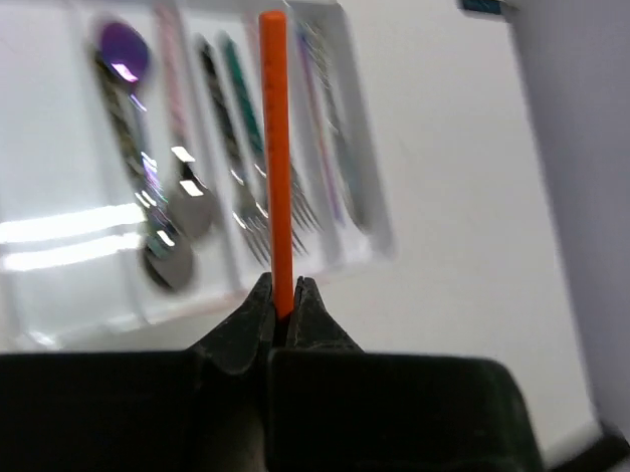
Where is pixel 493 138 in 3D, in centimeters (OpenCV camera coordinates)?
(26.3, -14.4, 58.5)

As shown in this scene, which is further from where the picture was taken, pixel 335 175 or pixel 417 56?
pixel 417 56

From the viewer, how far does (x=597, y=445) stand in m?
0.630

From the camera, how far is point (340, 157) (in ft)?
1.412

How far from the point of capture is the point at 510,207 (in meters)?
0.589

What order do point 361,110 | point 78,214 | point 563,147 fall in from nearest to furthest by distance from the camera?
1. point 78,214
2. point 361,110
3. point 563,147

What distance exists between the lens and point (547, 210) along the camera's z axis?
64.0cm

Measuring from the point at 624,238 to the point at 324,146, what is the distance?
1.637 feet

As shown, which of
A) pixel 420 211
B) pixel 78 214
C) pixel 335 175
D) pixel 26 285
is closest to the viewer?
pixel 26 285

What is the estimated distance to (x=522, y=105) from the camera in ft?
2.072

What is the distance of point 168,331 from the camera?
327mm

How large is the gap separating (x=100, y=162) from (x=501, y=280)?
0.518 meters

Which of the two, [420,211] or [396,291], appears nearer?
[396,291]

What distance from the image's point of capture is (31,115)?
0.288 m

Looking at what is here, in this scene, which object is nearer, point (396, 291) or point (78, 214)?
point (78, 214)

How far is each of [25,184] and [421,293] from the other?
1.346ft

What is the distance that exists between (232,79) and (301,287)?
0.303 m

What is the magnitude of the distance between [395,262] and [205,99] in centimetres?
27.1

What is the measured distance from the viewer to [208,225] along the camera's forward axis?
0.345 m

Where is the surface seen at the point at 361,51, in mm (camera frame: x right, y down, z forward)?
(55, -218, 468)

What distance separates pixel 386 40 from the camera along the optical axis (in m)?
0.491

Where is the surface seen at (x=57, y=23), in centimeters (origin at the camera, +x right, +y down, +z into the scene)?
(-20.2, -16.7, 30.2)

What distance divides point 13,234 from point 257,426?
304 millimetres
